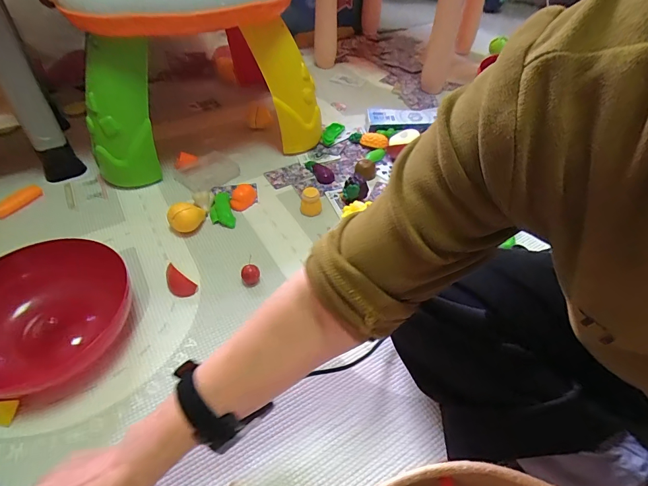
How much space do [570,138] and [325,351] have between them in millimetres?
226

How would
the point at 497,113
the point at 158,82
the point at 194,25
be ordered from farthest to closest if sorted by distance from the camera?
the point at 158,82
the point at 194,25
the point at 497,113

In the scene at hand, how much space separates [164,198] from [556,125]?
64.6 cm

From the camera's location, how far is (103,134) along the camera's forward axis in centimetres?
62.8

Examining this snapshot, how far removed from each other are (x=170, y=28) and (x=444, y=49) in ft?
2.274

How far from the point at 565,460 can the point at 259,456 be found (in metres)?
0.302

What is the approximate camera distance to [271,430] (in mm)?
415

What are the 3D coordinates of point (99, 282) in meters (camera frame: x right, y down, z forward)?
(-0.302, 0.053, 0.497)

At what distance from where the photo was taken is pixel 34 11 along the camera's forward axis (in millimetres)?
826

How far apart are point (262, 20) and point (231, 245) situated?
407mm

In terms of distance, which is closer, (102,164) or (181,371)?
(181,371)

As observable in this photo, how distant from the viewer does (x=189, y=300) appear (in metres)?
0.527

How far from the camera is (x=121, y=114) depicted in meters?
0.619

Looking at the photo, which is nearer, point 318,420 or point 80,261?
point 318,420

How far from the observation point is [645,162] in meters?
0.157

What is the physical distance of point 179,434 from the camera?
296mm

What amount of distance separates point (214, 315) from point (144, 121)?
37.2 centimetres

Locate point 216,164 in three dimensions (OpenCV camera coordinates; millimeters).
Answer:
(-212, -153, 724)

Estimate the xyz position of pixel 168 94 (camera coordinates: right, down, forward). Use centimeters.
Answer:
(-44.1, -42.2, 104.5)

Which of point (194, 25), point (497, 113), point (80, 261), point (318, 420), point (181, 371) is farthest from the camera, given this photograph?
point (194, 25)

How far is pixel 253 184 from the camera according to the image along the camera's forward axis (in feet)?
2.280

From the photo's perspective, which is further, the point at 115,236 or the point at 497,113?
the point at 115,236

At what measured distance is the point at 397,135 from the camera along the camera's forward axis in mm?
753
